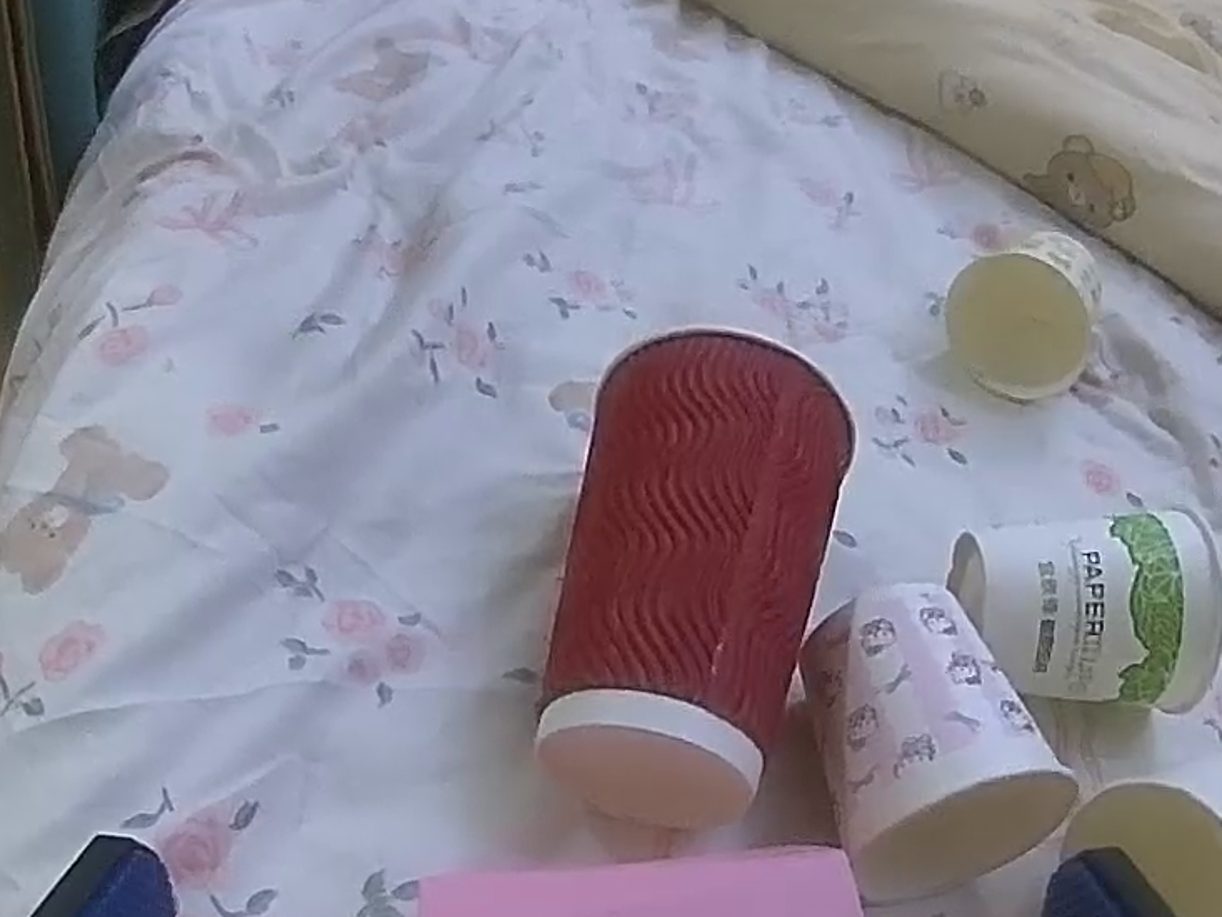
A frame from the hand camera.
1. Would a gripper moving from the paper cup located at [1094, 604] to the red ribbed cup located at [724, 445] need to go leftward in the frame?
yes
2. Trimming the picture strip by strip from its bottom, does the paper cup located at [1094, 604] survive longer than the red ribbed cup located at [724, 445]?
no
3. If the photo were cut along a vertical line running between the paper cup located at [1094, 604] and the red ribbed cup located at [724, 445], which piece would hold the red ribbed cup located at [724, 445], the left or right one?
left
